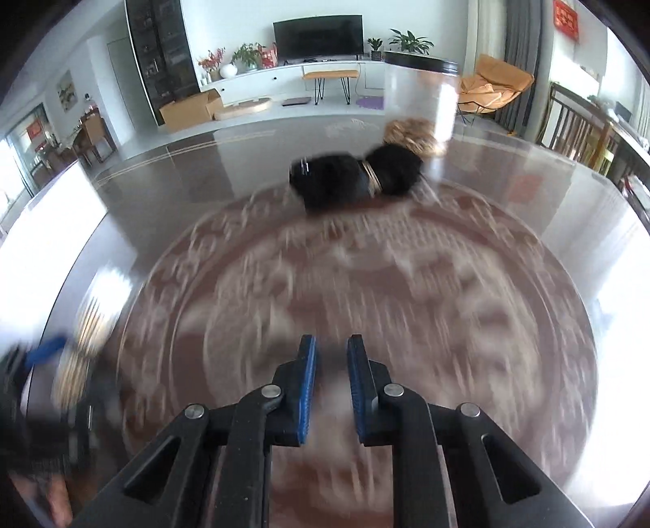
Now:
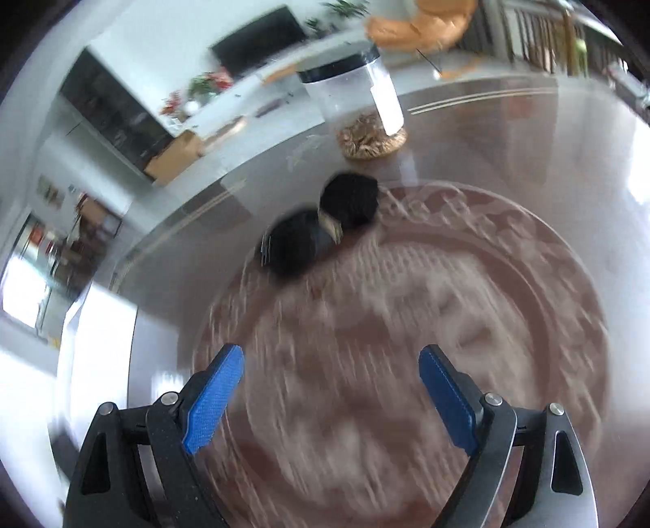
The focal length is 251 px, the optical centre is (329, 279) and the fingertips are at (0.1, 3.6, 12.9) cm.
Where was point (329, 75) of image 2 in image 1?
[413, 66]
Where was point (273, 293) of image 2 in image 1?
[281, 224]
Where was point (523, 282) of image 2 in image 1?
[534, 289]
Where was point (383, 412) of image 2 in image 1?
[391, 369]
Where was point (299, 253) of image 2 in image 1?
[343, 183]
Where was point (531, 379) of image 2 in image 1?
[538, 373]
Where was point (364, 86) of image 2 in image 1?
[434, 91]
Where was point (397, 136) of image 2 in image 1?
[441, 145]
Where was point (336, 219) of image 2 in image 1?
[377, 177]
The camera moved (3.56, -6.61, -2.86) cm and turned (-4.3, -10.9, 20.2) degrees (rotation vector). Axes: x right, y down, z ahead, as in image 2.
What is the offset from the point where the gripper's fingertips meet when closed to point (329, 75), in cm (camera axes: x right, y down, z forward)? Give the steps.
Same point in image 1: (413, 66)
Lens distortion: too large to triangulate
Depth by eye ≈ 19.5 cm
Right of the camera ≈ 0.1 cm
Down from the camera ≈ -20.9 cm
Offset = (right, down, depth) - fingertips = (0.1, -20.9, 19.5) - (0.1, 3.6, 12.9) = (0.0, -24.5, 6.6) cm
If I closed now, would that point be between the fingertips? no
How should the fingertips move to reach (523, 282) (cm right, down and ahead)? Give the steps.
Same point in image 1: (534, 289)
Lens distortion: too large to triangulate
Depth by eye ≈ 14.3 cm
Right of the camera ≈ 14.2 cm
Down from the camera ≈ 0.3 cm
Offset = (right, down, depth) - fingertips = (14.2, 0.3, 14.3) - (0.1, 3.6, 12.9) = (14.1, -3.3, 1.4) cm
If I closed now, would that point be between the fingertips? no
